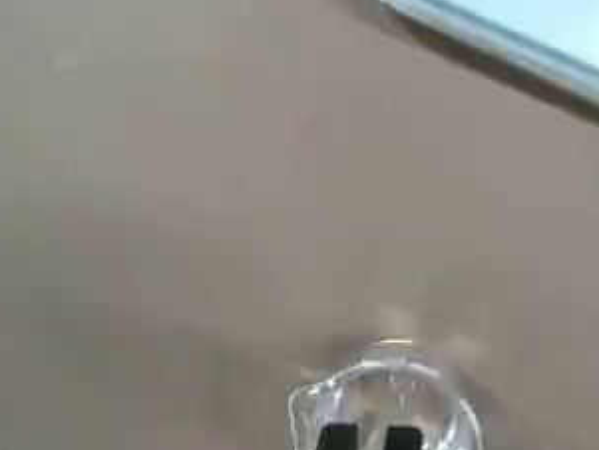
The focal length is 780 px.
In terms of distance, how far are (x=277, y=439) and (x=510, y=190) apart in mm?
138

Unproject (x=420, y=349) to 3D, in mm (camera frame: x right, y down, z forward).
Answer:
(49, 50, 309)

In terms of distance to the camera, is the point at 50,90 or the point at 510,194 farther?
the point at 50,90

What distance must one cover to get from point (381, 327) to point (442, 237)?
4.4cm

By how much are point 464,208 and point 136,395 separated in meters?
0.154

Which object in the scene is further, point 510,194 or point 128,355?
point 128,355

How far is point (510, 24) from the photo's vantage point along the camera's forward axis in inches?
10.73

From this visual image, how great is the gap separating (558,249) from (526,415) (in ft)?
0.223

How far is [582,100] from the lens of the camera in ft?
0.982

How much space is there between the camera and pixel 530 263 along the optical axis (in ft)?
0.992

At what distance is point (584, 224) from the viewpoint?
0.299 meters

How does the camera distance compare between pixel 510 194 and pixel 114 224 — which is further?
pixel 114 224

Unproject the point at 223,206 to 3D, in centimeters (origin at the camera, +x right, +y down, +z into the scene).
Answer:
(-3.0, -0.8, 32.4)

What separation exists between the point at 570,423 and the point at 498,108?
13.0cm

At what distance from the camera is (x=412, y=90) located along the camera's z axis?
1.021ft

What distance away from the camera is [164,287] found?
1.074 ft

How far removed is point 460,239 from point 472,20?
8.7 cm

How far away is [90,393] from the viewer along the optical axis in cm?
33.2

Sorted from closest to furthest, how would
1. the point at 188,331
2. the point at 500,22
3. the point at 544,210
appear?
the point at 500,22, the point at 544,210, the point at 188,331

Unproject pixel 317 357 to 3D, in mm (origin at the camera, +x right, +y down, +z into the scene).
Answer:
(8, 54, 316)

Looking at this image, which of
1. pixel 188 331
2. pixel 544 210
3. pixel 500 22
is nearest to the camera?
pixel 500 22

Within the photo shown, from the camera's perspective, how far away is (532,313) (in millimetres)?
302

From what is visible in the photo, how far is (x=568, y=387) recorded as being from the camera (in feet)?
0.981
